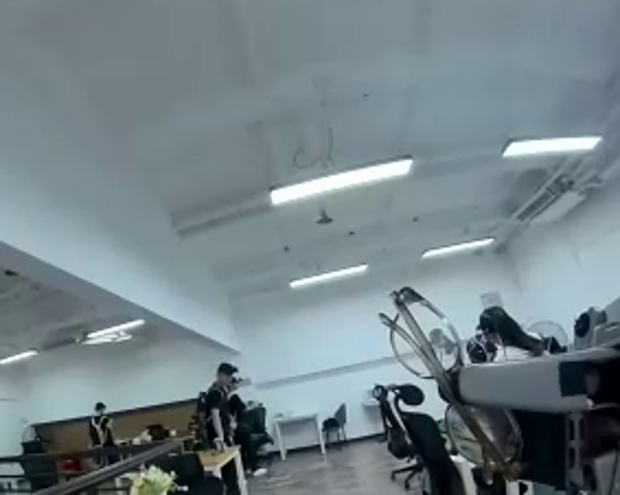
Give me the range from the camera to the spot at pixel column 125, row 139.

Depth: 2.74 m.

Give me the range from the camera to the spot at pixel column 388, row 228.

Depth: 6.06 m.

Give me the range from the camera to the spot at pixel column 60, row 307.

Depth: 4.58 m.

